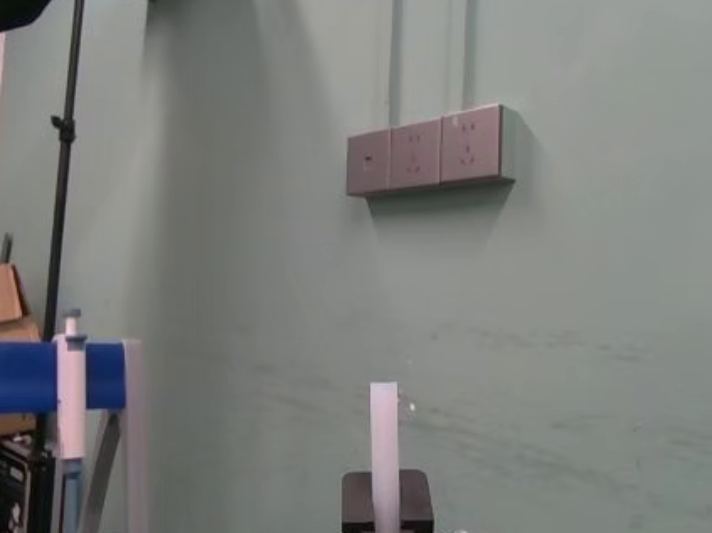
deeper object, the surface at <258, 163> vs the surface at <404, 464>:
The surface at <258, 163>
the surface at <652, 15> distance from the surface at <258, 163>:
720 mm
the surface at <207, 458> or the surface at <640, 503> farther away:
The surface at <207, 458>
